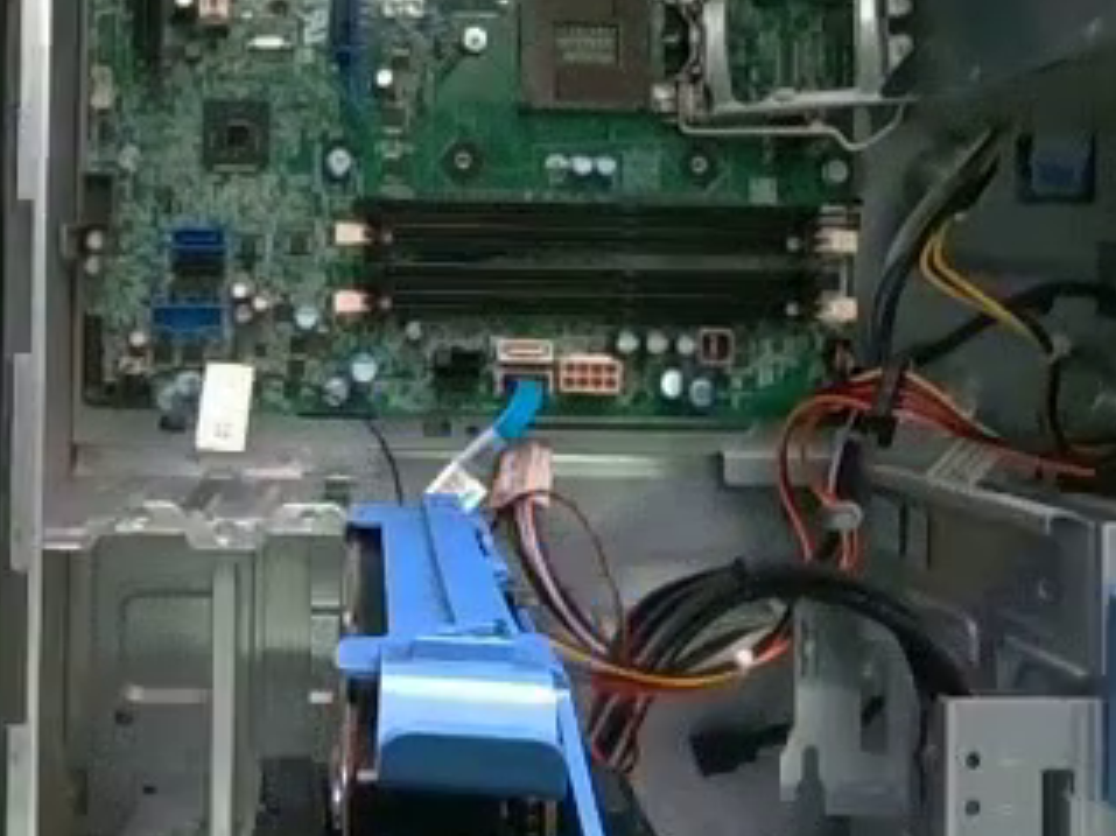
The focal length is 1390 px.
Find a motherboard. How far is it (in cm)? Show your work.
Pixel: (488, 5)
Endpoints: (87, 26), (888, 31)
Span in pixels = sqrt((888 - 87)^2 + (31 - 26)^2) = 801 px
True span: about 24.7 cm
Distance from the camera = focal length * true span / span in pixels = 1390 * 24.7 / 801 = 42.9 cm
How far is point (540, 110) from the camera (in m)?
0.439
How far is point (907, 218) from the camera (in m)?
0.448
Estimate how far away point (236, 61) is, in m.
0.438
